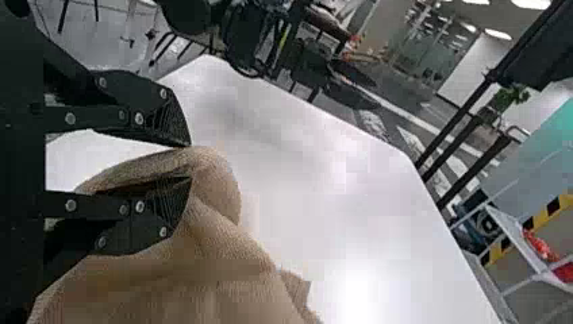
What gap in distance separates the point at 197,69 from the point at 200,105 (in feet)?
0.535

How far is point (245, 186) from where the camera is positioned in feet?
1.320

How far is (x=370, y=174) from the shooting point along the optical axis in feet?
2.030

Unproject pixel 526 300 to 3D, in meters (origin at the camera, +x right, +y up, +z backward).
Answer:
(1.400, -0.832, -1.732)

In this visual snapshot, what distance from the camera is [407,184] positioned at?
66.3cm

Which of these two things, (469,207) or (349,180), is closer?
(349,180)

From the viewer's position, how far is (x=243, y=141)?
1.630 ft

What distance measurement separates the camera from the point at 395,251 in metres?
0.446

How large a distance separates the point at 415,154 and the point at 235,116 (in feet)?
11.733

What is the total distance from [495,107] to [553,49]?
26.787 ft

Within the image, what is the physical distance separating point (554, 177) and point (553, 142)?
29.7 centimetres

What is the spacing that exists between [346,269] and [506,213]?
2.249 meters

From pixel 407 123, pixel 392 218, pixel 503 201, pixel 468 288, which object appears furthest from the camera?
pixel 407 123

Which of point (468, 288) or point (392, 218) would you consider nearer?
point (468, 288)

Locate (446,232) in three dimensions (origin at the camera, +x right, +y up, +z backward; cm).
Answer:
(29.8, -13.8, -55.9)

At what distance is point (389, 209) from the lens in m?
0.542

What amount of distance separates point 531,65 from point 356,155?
5.351 ft

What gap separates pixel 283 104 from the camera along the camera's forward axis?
0.699 metres

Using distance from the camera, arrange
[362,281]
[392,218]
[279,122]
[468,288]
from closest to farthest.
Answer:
[362,281] < [468,288] < [392,218] < [279,122]

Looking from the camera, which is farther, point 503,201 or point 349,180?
point 503,201

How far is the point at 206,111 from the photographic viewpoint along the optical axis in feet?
1.690

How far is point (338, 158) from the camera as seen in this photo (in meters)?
0.609

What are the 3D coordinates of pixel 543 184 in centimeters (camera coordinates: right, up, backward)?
(166.4, -15.5, -191.2)
